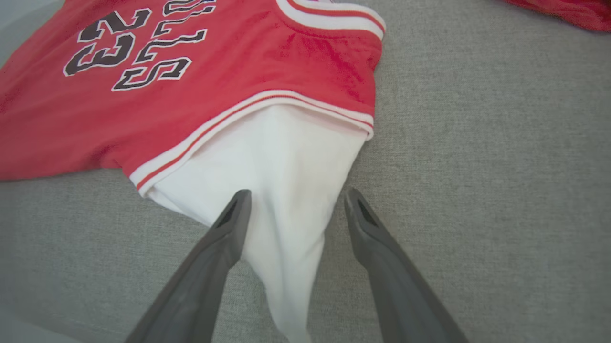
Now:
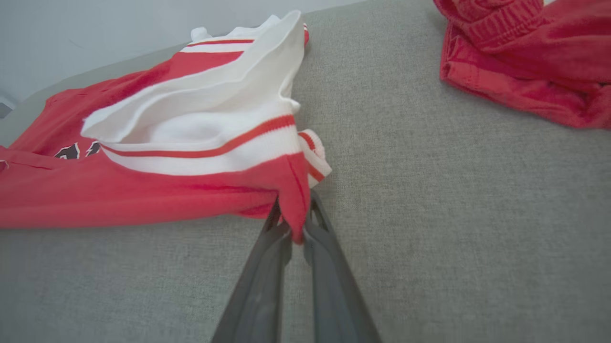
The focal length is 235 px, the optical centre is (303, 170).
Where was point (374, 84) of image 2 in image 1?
out of view
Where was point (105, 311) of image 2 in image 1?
[142, 200]
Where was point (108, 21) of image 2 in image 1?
out of view
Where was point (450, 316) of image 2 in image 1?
[482, 179]
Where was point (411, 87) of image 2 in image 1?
out of view
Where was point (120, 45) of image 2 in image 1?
out of view
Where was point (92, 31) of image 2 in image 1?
out of view
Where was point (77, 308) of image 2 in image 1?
[110, 201]
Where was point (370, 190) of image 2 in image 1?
[407, 81]
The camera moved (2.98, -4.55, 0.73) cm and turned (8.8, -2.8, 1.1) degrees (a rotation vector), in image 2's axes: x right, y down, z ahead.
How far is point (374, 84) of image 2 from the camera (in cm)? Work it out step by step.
Match in image 1: out of view, so can't triangulate
Depth ≈ 18.2 cm
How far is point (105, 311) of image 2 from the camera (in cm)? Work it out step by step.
Match in image 1: (142, 200)
Lens distortion: too large to triangulate
Depth ≈ 14.3 cm
